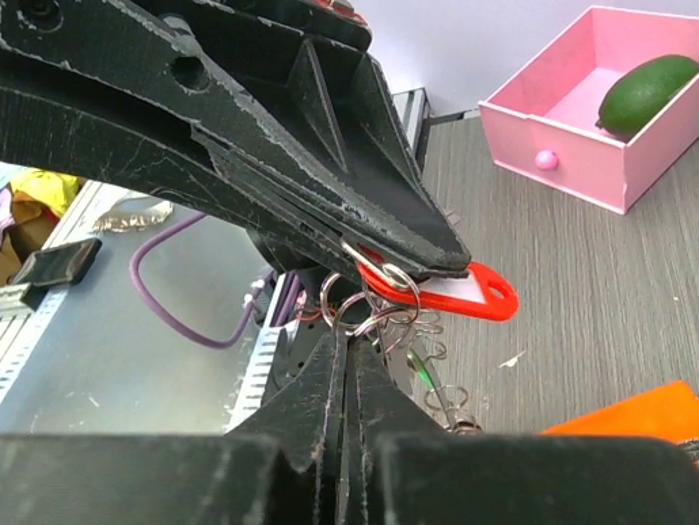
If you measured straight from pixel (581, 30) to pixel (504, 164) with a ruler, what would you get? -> 15.1 centimeters
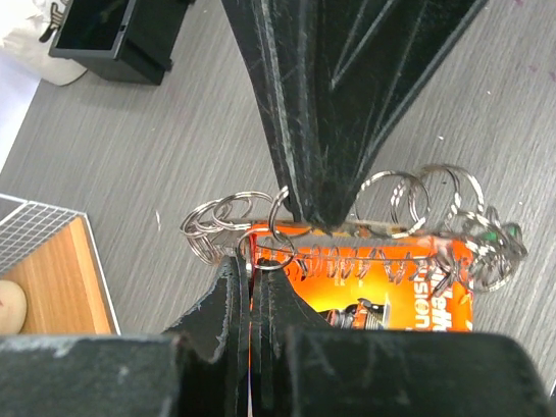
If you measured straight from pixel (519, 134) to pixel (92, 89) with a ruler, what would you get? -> 50.1 centimeters
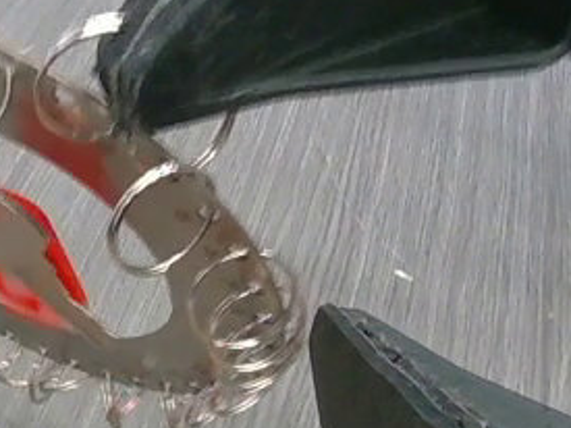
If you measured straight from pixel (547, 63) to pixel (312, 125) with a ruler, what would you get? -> 27.9 centimeters
